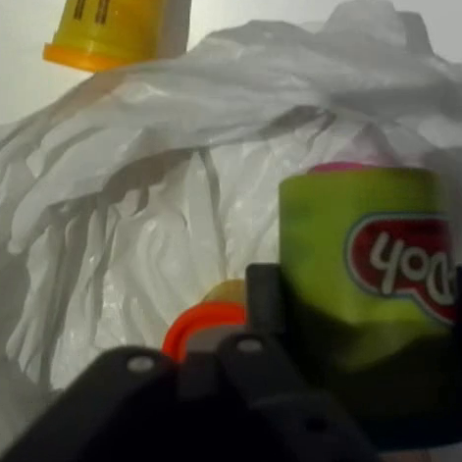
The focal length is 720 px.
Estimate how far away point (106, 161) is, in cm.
28.1
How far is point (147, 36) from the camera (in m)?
0.296
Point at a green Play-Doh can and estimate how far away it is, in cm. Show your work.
Position in the image: (360, 232)
Opposite edges: (349, 165), (397, 448)
Span in pixels = √((397 - 349)² + (448 - 165)²) = 287 px
Real span ≈ 6.0 cm
Distance = focal length × real span / span in pixels = 720 × 6.0 / 287 = 15.1 cm
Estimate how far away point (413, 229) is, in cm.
15.6
